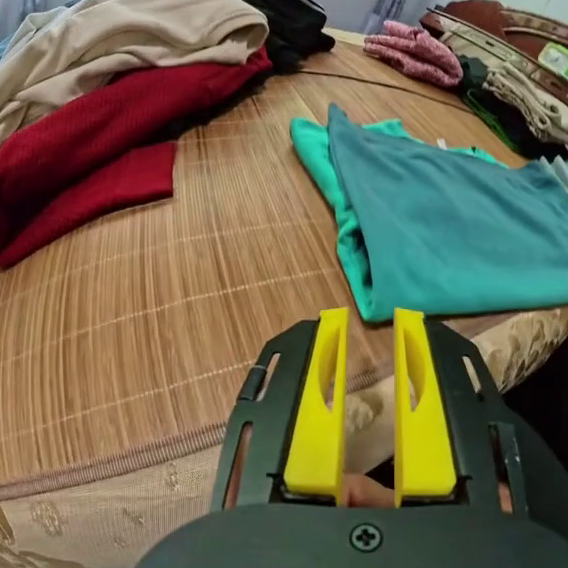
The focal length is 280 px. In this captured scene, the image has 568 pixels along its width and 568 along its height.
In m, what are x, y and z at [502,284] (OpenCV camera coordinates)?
(0.265, -0.006, 0.276)

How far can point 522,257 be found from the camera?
0.32 metres

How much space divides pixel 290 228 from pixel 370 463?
9.41 inches

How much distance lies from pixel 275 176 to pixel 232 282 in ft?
0.56

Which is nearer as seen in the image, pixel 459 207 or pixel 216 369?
pixel 216 369

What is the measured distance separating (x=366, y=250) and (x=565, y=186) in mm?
756

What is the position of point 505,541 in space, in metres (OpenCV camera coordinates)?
(0.039, 0.051, 0.028)

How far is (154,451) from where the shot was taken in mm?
170

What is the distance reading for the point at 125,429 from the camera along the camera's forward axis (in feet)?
0.58

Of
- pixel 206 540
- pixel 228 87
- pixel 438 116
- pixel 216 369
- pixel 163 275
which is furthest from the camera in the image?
pixel 438 116

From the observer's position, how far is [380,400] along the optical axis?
0.20 m

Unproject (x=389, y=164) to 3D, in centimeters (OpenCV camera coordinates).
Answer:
(13.1, -16.2, 34.1)

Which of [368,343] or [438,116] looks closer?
[368,343]

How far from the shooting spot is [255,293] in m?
0.25

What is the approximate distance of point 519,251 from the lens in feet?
1.05

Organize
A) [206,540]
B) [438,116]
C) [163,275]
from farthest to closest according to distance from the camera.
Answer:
[438,116] > [163,275] > [206,540]

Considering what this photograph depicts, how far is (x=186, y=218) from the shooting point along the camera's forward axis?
29.3cm

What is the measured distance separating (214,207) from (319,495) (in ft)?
0.97

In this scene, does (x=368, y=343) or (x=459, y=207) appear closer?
(x=368, y=343)

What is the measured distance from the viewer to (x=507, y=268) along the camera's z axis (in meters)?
0.30

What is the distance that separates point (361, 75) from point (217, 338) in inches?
32.58

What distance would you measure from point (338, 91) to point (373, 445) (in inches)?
27.43

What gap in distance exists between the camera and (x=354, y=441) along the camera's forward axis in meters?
0.19
